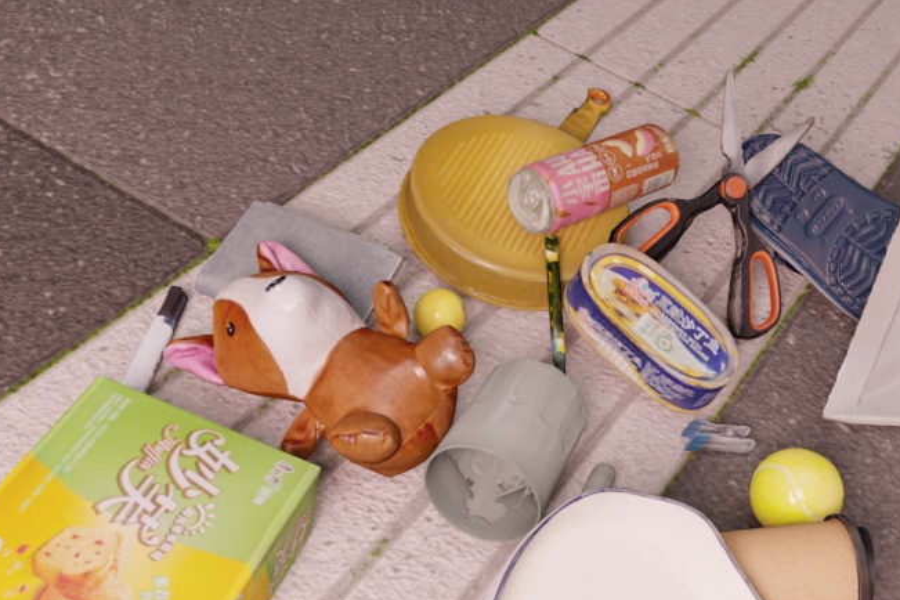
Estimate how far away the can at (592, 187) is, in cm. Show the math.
Edge pixels: (511, 212), (674, 141)
Real size across the line of sight: about 14.6 cm
Size in pixels = sqrt((674 - 511)^2 + (212 - 141)^2) = 178 px
Focal length: about 1270 px
Distance from the camera = focal length * real size / size in pixels = 1270 * 14.6 / 178 = 104.2 cm
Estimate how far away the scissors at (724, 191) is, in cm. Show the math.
Edge pixels: (733, 74), (610, 241)
Real size across the line of sight: about 17.4 cm
Size in pixels = sqrt((733 - 610)^2 + (241 - 74)^2) = 207 px
Distance from the camera = focal length * real size / size in pixels = 1270 * 17.4 / 207 = 106.8 cm
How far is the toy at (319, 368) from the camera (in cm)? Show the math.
Edge pixels: (221, 291), (435, 449)
Real size across the line of sight: about 18.2 cm
Size in pixels = sqrt((435 - 221)^2 + (449 - 291)^2) = 266 px
Distance from the camera = focal length * real size / size in pixels = 1270 * 18.2 / 266 = 86.9 cm
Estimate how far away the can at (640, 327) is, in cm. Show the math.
Edge pixels: (583, 260), (728, 387)
Real size across the line of sight: about 14.9 cm
Size in pixels = sqrt((728 - 583)^2 + (387 - 260)^2) = 193 px
Distance from the camera = focal length * real size / size in pixels = 1270 * 14.9 / 193 = 98.0 cm
